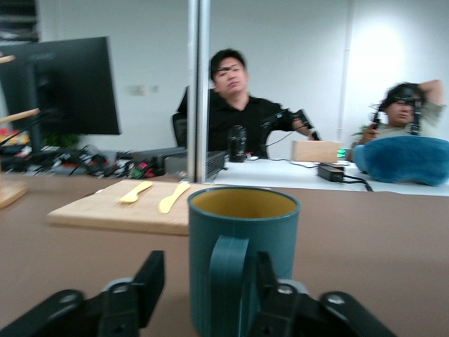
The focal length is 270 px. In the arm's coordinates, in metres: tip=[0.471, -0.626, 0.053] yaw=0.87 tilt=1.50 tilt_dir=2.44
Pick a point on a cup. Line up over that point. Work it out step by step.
Cup: pixel (243, 239)
Going straight down, the gripper lands at: (209, 297)
Error right in the picture: about 0.019 m
Error up in the picture: about 0.002 m
Picture right, in the arm's axes = (cos(yaw), sin(yaw)) = (cos(0.87), sin(0.87)) = (0.645, 0.764)
Picture up, in the arm's axes = (-sin(yaw), cos(yaw)) = (-0.764, 0.645)
Move = error right * picture right + error up * picture up = 0.019 * (0.645, 0.764) + 0.002 * (-0.764, 0.645) = (0.011, 0.016) m
Target = tip + move = (0.471, -0.626) + (0.011, 0.016) = (0.482, -0.610) m
Distance to move = sqrt(0.011^2 + 0.016^2) = 0.019 m
Lined up already (within 0.02 m)? 0.019 < 0.02, so yes
